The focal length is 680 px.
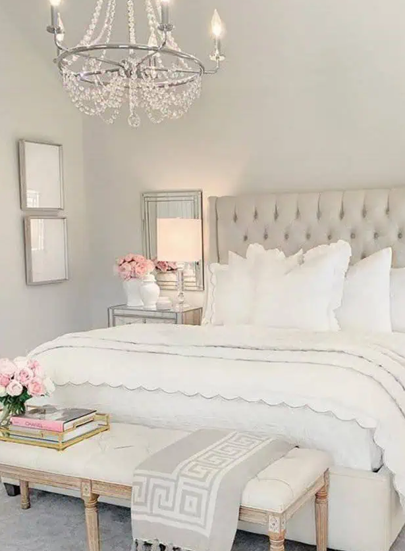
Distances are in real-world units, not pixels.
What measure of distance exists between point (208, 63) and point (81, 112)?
4.77 feet

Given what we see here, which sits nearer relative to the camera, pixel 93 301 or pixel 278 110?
pixel 278 110

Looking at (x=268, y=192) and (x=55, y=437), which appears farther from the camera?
(x=268, y=192)

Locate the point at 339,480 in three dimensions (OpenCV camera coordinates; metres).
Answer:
(0.54, 0.81, 2.63)

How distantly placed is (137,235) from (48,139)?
110 cm

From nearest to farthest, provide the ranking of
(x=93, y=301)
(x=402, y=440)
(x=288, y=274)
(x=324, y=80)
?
(x=402, y=440)
(x=288, y=274)
(x=324, y=80)
(x=93, y=301)

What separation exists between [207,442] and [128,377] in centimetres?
73

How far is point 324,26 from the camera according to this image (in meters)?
4.78

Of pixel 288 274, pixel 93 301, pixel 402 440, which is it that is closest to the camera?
pixel 402 440

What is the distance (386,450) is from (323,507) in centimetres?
34

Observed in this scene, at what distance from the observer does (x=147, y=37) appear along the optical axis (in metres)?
5.33

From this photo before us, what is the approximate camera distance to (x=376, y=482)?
255cm

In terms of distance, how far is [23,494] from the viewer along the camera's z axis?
3290mm

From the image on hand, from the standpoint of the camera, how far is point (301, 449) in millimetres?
2615

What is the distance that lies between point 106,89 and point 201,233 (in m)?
2.41

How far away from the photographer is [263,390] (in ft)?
9.37

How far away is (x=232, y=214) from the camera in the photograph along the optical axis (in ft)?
17.7

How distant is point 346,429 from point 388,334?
1430mm

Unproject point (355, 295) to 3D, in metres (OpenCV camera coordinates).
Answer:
(0.97, 0.13, 4.26)

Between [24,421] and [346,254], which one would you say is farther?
[346,254]

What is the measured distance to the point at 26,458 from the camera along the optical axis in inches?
105

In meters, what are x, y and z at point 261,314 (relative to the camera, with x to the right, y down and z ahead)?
(0.36, 0.24, 4.14)

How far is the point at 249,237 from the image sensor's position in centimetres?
531
